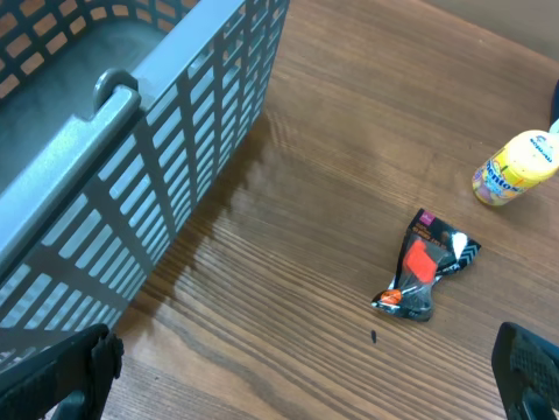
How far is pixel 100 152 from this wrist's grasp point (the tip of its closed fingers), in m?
0.10

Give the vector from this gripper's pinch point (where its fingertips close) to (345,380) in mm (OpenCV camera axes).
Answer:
(60, 136, 276)

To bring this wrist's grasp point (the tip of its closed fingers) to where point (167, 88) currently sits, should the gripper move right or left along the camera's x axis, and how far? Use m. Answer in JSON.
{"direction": "left", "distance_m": 0.050}

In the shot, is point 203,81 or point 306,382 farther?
point 306,382

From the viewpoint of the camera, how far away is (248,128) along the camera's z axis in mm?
416

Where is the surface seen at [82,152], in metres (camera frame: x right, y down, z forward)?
(-0.065, -0.019, 0.130)

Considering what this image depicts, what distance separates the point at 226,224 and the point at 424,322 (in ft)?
0.80

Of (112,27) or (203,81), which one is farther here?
(112,27)

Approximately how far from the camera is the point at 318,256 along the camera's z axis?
42.0cm

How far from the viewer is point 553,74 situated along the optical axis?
578mm

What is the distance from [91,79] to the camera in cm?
44.3

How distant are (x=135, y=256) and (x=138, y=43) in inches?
12.20

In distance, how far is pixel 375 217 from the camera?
0.45 metres

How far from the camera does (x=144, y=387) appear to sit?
35.6 cm

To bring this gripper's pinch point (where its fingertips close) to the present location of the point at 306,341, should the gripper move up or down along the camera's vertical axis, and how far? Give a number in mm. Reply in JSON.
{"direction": "down", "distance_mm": 100}

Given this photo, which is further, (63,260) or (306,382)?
(306,382)

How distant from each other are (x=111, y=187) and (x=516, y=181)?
16.18 inches

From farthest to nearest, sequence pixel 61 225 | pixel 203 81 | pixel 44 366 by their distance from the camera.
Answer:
pixel 203 81
pixel 61 225
pixel 44 366

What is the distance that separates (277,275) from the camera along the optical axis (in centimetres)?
40.7

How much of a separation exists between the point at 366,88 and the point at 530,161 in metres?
0.24

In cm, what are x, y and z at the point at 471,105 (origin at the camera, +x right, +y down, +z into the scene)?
(28.2, -15.3, 53.4)

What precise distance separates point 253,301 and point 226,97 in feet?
0.69

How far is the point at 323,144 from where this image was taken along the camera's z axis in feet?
1.58

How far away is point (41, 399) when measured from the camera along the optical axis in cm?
7.3

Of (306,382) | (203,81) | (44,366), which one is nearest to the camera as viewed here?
(44,366)

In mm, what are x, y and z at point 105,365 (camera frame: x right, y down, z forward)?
(-42, 38, 94)

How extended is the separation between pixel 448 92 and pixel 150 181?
1.554 ft
